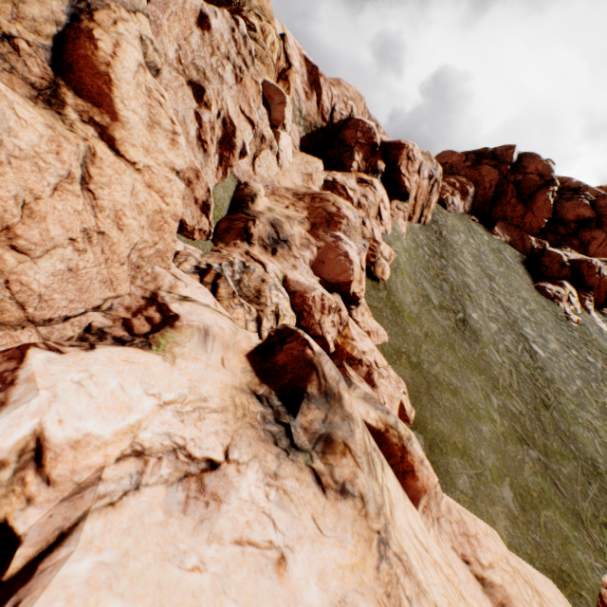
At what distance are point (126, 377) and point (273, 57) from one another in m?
21.0

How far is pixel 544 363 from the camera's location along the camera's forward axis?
25234 mm

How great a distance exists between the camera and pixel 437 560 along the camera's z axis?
8.16m

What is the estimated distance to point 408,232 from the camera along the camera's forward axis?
2658cm

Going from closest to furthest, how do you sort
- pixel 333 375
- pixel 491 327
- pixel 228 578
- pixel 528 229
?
pixel 228 578, pixel 333 375, pixel 491 327, pixel 528 229

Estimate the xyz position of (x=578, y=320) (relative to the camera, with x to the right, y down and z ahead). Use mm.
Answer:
(30731, 1858, 33969)

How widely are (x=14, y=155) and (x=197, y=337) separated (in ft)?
15.8

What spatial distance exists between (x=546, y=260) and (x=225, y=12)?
146 ft

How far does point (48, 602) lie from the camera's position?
2.91 m

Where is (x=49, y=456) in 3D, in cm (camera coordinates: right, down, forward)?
(-341, 206, 408)

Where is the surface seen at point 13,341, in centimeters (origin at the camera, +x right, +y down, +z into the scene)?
(-530, 70, 555)

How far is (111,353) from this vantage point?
19.8 ft

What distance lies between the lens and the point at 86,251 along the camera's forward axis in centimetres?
659

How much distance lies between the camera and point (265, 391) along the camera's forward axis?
8484 millimetres

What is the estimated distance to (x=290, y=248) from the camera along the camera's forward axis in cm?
1351

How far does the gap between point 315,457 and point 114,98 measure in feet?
31.1

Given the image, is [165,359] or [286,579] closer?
[286,579]

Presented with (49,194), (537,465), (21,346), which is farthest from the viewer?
(537,465)

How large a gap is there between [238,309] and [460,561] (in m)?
11.0

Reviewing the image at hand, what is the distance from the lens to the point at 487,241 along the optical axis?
37562 millimetres

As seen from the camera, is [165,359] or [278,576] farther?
[165,359]

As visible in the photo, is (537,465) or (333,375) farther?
(537,465)

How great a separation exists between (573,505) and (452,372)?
911 cm
